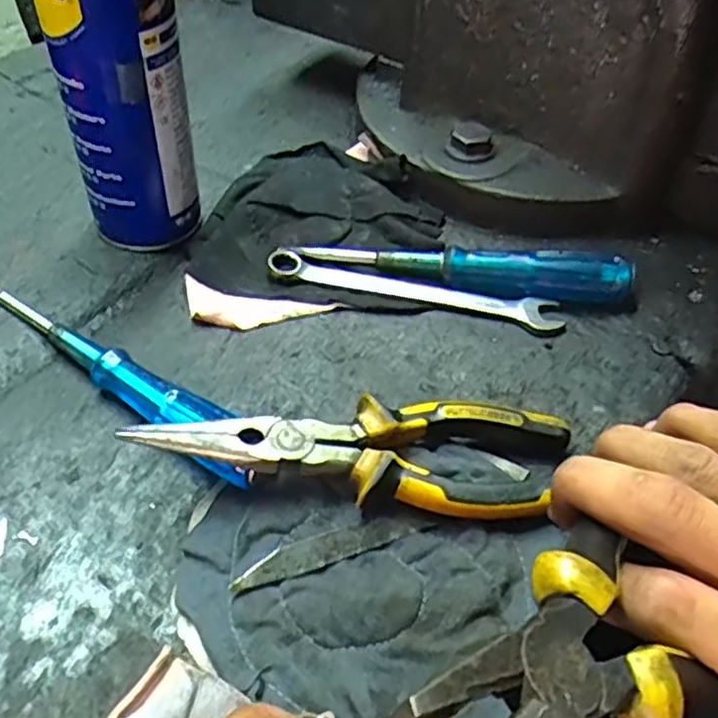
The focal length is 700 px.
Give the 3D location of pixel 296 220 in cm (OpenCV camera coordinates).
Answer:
(-3.8, -8.5, 42.9)

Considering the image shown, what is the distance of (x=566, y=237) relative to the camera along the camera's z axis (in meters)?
0.442

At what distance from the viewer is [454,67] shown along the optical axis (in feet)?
1.473

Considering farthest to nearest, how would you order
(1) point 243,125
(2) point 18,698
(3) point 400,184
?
1. (1) point 243,125
2. (3) point 400,184
3. (2) point 18,698

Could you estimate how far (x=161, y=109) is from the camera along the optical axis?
364mm

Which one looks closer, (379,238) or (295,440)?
(295,440)

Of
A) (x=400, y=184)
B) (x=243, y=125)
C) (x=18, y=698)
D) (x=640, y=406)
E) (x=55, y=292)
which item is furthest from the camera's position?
(x=243, y=125)

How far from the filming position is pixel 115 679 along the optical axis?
0.864 ft

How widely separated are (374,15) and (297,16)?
0.074 metres

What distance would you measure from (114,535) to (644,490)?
21.6cm

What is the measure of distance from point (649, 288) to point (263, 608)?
0.285 metres

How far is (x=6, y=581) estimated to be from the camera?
28.4 centimetres

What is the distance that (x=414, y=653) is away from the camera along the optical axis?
0.867 ft

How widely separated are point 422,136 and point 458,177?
5.5 centimetres

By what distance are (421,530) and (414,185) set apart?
0.240 metres

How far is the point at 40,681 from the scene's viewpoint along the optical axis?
260 millimetres

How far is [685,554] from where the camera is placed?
205 millimetres

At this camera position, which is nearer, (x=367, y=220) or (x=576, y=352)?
(x=576, y=352)

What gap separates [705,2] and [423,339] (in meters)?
0.213

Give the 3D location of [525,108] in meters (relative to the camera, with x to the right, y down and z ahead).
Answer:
(0.104, -0.156, 0.439)

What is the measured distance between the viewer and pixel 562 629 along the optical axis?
0.187 metres

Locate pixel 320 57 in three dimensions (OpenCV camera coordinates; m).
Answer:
(-0.034, -0.263, 0.614)

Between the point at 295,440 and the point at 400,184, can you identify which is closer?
the point at 295,440
